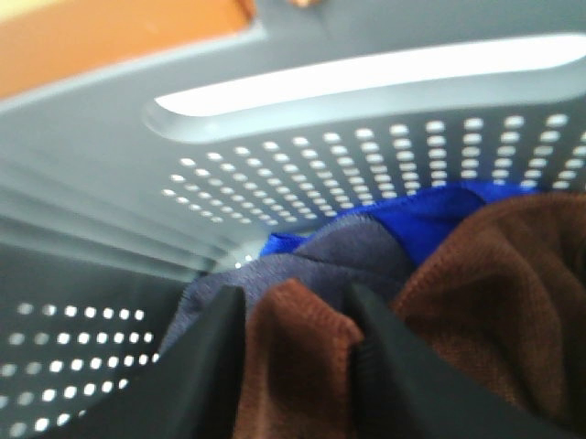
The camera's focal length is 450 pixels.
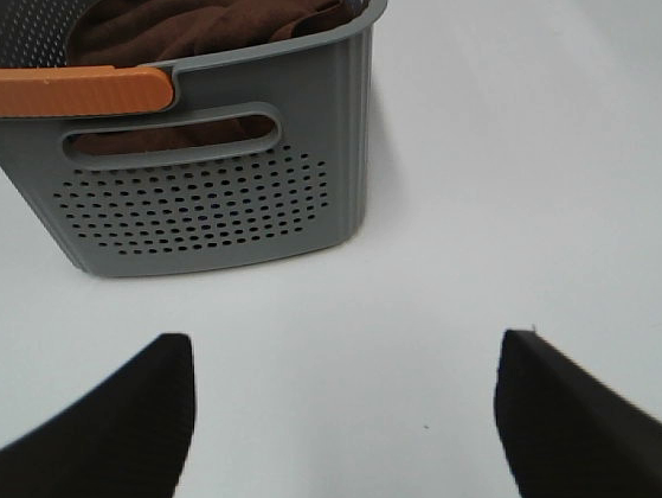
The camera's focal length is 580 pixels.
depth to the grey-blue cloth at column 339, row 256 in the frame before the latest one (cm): 19.5
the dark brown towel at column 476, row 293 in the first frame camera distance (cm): 13.7
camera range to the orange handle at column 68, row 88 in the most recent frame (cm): 28.9
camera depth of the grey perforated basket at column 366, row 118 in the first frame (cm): 13.2
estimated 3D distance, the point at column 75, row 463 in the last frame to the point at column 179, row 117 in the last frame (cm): 26.4
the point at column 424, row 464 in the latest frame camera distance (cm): 35.5
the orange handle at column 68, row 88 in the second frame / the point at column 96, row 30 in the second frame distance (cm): 18.4
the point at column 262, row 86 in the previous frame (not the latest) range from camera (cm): 12.9
